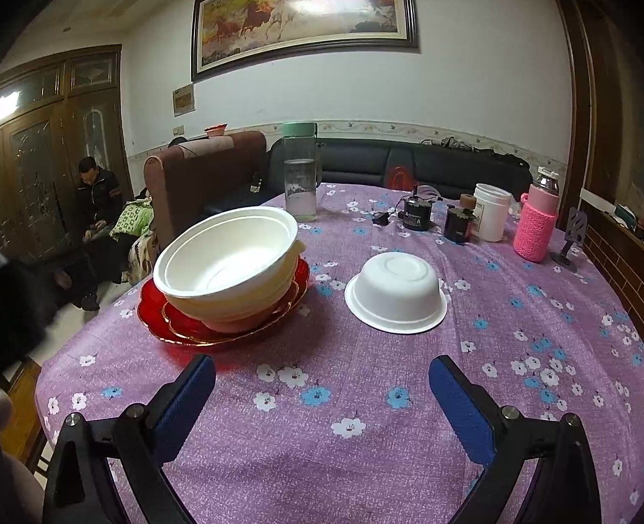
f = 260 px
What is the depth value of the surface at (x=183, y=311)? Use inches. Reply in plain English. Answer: Relative to the camera, the surface at (x=183, y=311) sits at a depth of 7.9 inches.
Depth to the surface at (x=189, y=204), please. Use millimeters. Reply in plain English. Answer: Along the camera's viewing axis, the surface at (x=189, y=204) is 1316 millimeters out.
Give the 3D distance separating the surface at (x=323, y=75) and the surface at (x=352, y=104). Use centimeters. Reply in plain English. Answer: As the crow flies, the surface at (x=323, y=75) to the surface at (x=352, y=104) is 31.0 centimeters.
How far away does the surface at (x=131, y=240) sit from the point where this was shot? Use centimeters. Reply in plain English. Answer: The camera is separated from the surface at (x=131, y=240) by 148.3 centimeters.
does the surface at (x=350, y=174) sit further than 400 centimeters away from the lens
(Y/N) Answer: N.
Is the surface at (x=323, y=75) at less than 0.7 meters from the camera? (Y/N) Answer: N.
